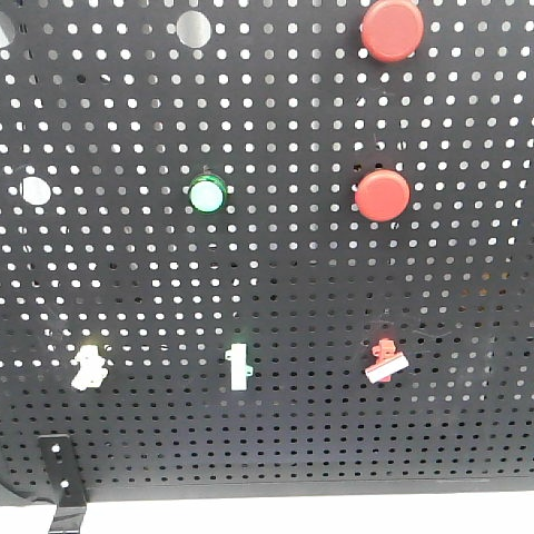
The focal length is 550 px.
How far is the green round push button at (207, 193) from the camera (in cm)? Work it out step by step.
Actual size ~ 2.8 cm
Edges: (193, 207), (221, 179)
Apparent size = sqrt((221 - 193)**2 + (207 - 179)**2) = 40 px
Distance from the camera = focal length * actual size / apparent size = 550 * 2.8 / 40 = 38.5 cm
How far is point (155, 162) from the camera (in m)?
0.396
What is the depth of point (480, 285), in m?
0.455
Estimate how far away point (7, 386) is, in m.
0.486
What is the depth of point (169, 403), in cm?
49.8
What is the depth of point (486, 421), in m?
0.518
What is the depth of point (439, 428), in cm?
52.1
